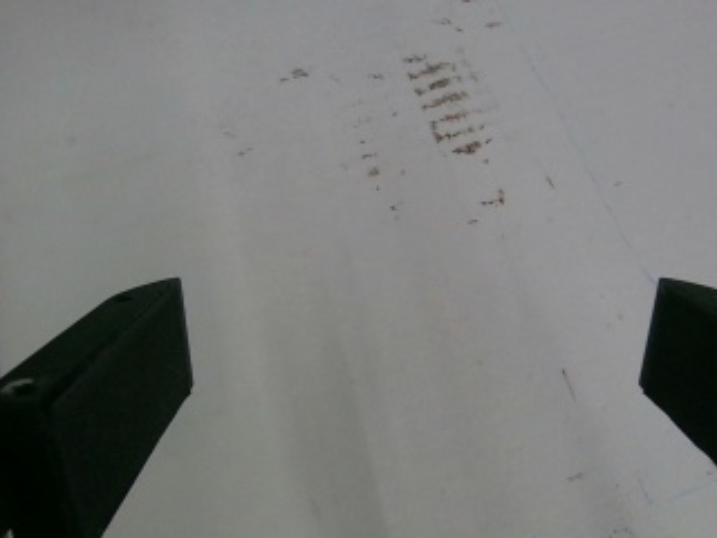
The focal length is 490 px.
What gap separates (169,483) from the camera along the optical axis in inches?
7.80

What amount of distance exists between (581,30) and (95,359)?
336 mm

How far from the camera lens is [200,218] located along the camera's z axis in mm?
240

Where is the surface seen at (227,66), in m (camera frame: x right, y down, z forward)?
(-0.073, -0.113, 0.273)

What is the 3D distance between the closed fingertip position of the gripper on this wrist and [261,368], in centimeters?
12.4

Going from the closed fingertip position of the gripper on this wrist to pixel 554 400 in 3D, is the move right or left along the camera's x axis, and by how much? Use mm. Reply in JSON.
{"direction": "right", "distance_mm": 78}

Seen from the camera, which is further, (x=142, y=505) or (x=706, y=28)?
(x=706, y=28)

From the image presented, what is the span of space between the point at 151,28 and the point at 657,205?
30.0 cm

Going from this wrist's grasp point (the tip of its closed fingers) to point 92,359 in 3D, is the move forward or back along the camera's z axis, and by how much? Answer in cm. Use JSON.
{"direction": "back", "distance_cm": 4.5}

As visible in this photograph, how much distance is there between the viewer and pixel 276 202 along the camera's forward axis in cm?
24.5

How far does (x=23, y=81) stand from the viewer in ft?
0.85

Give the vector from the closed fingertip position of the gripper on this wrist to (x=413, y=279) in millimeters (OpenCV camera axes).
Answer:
(15, -2, 124)

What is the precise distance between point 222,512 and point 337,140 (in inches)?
7.23

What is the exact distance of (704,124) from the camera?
0.28 m

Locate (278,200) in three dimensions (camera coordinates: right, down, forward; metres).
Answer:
(-0.040, -0.034, 0.246)

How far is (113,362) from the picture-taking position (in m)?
0.07

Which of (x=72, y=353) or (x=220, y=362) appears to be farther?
(x=220, y=362)

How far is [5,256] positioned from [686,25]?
1.362 feet

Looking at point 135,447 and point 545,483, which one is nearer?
point 135,447

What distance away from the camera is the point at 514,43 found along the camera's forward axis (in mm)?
293

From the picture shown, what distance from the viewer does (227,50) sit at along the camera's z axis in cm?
27.6

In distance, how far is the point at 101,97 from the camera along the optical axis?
260 mm

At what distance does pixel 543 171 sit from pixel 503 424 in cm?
13.6

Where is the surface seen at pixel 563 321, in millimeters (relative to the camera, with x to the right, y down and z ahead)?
(99, 26, 233)

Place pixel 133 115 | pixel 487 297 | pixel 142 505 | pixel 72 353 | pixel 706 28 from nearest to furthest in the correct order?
pixel 72 353 → pixel 142 505 → pixel 487 297 → pixel 133 115 → pixel 706 28

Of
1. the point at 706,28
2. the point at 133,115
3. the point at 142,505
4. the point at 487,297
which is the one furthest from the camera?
the point at 706,28

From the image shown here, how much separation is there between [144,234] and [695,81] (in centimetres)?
33.2
